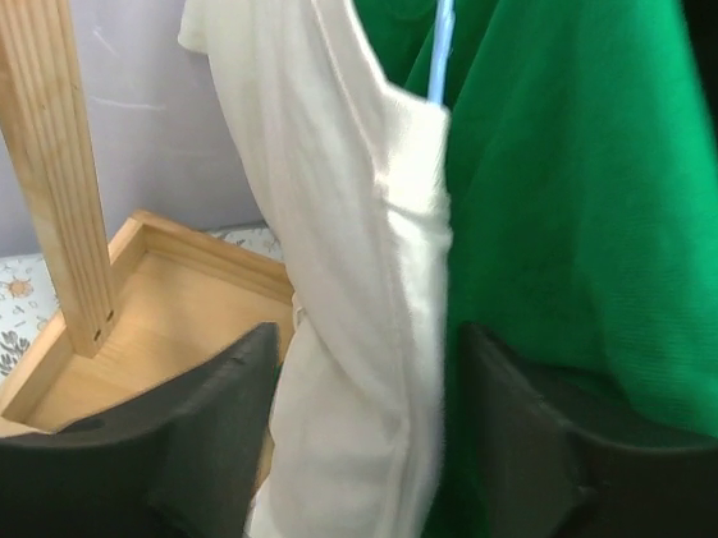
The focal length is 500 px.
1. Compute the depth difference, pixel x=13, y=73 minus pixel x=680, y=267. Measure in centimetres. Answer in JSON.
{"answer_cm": 14.5}
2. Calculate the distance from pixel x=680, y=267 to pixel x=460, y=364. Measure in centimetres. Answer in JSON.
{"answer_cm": 7.4}
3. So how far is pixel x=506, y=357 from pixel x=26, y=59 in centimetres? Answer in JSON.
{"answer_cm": 24.4}
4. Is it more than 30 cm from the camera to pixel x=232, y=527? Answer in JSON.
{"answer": false}
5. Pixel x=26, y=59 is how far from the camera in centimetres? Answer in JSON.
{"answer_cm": 22.7}
